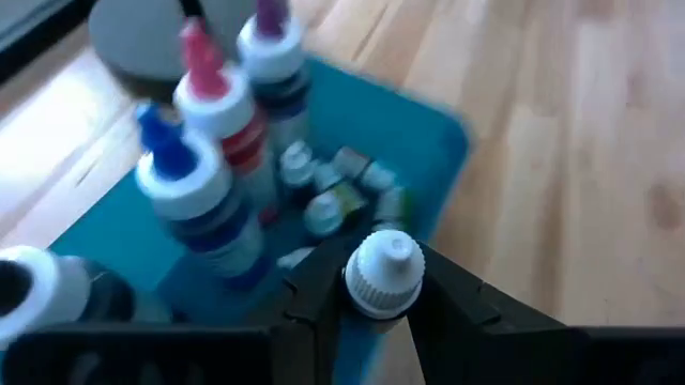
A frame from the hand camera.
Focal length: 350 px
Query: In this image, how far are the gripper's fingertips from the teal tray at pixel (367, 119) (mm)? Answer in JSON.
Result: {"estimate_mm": 110}
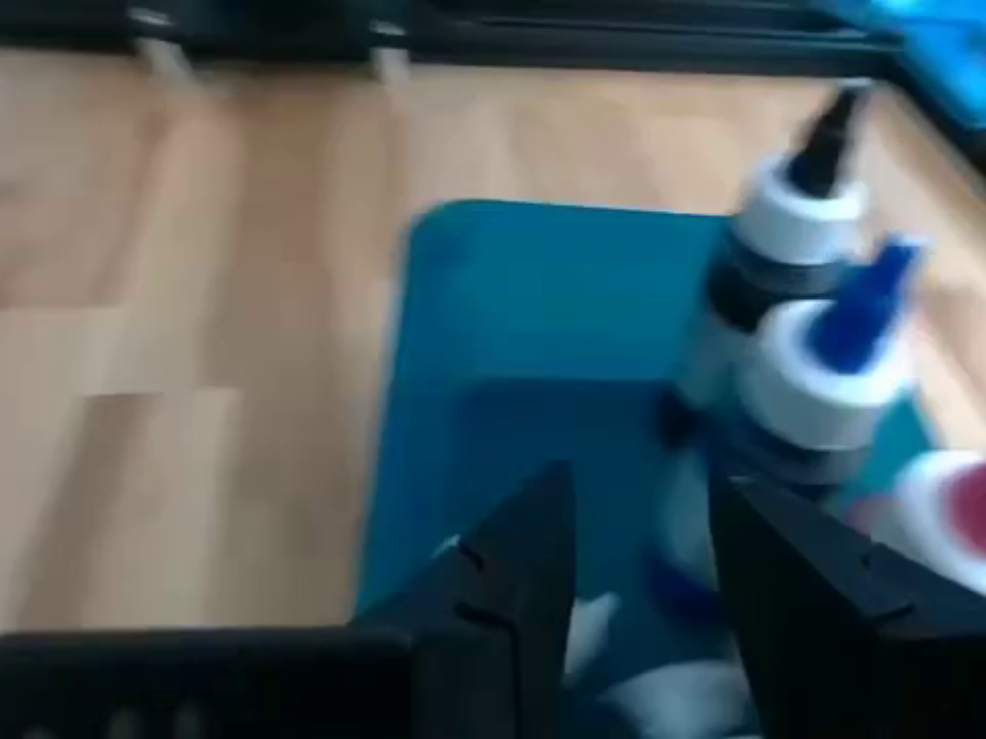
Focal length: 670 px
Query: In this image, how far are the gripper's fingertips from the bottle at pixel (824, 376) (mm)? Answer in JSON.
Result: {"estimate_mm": 37}
